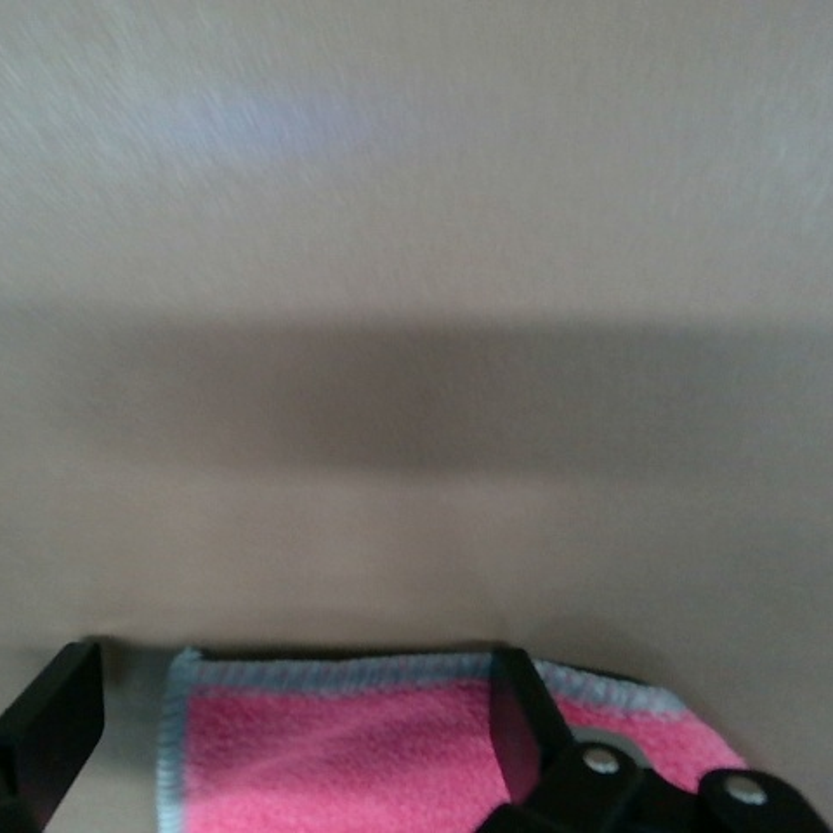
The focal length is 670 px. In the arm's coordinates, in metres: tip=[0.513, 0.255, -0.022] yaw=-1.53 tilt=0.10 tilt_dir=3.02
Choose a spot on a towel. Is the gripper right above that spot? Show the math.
Towel: pixel (361, 748)
Where the gripper would land: (303, 663)
Offset right in the picture: about 0.014 m
Offset up in the picture: about -0.007 m
Picture right, in the arm's axes = (cos(yaw), sin(yaw)) = (cos(-1.53), sin(-1.53)) = (0.041, -0.999)
Picture up, in the arm's axes = (-sin(yaw), cos(yaw)) = (0.999, 0.041)
Move = offset right * picture right + offset up * picture up = 0.014 * (0.041, -0.999) + (-0.007) * (0.999, 0.041) = (-0.006, -0.014) m
Goal = tip + move = (0.513, 0.255) + (-0.006, -0.014) = (0.507, 0.241) m
Distance to move = sqrt((-0.006)^2 + (-0.014)^2) = 0.015 m
Lined up (within 0.02 m)? 0.015 < 0.02, so yes
